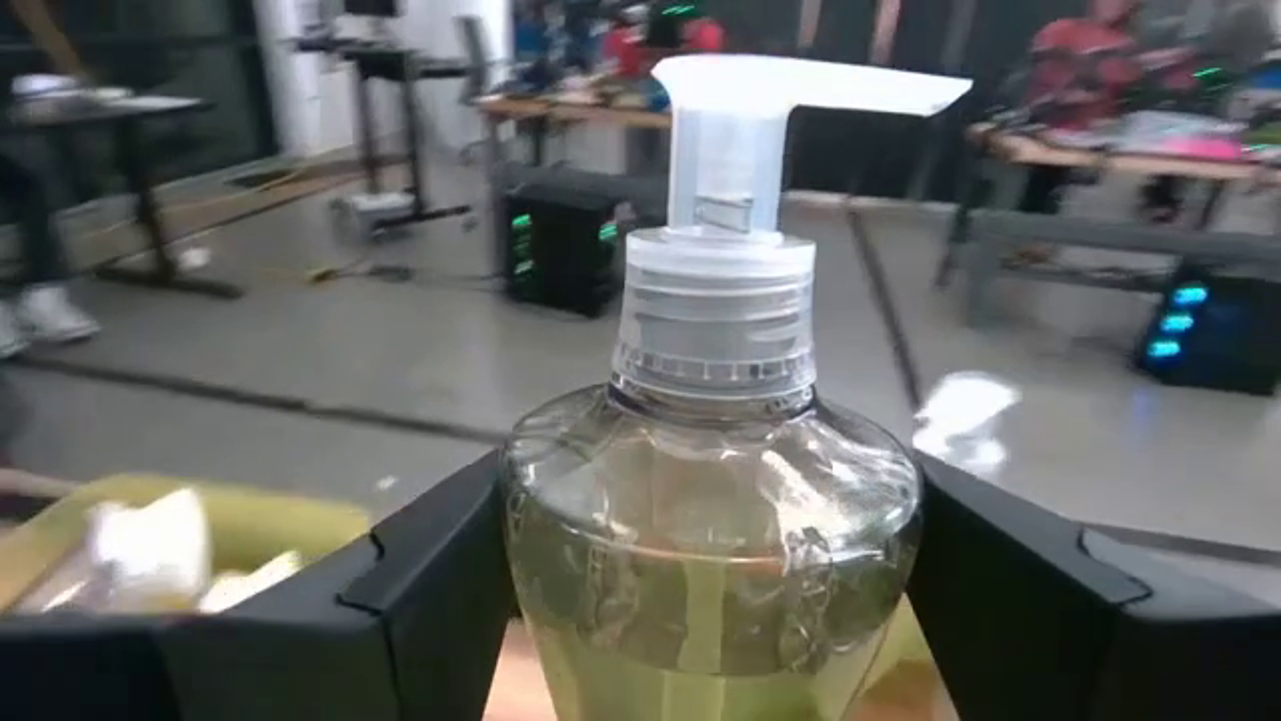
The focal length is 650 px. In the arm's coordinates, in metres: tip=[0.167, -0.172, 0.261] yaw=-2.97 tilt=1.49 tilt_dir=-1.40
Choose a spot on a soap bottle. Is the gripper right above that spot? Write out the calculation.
Soap bottle: at (705, 525)
Where the gripper would land: (715, 469)
Offset right in the picture ≈ -0.005 m
Offset up in the picture ≈ -0.028 m
Picture right, in the arm's axes = (cos(yaw), sin(yaw)) = (cos(-2.97), sin(-2.97)) = (-0.985, -0.171)
Picture up, in the arm's axes = (-sin(yaw), cos(yaw)) = (0.171, -0.985)
Move = offset right × picture right + offset up × picture up = -0.005 × (-0.985, -0.171) + (-0.028) × (0.171, -0.985) = (0.000, 0.028) m
Goal = tip + move = (0.167, -0.172) + (0.000, 0.028) = (0.167, -0.144) m
Distance to move = √(0.000² + 0.028²) = 0.028 m
Lined up (within 0.02 m)? 0.028 ≥ 0.02, so no
